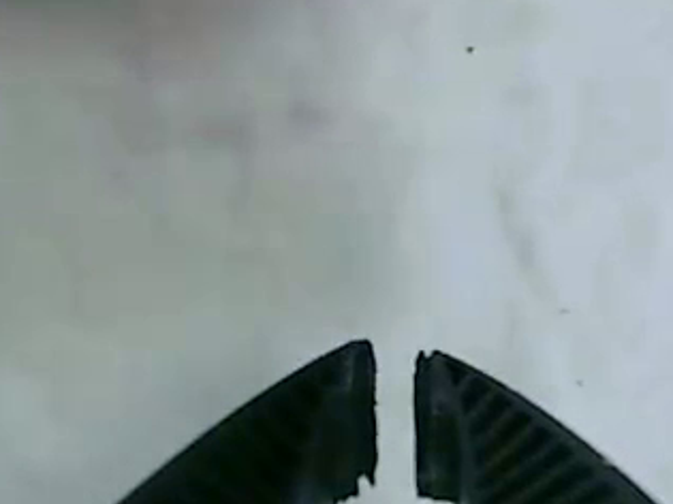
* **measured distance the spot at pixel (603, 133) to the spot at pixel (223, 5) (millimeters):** 66
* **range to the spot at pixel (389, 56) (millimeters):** 157
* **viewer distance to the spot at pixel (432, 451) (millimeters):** 122
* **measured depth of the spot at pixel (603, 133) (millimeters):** 158
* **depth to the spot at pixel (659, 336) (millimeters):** 164
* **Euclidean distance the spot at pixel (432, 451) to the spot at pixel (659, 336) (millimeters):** 62
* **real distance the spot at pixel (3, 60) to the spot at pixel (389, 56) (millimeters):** 61
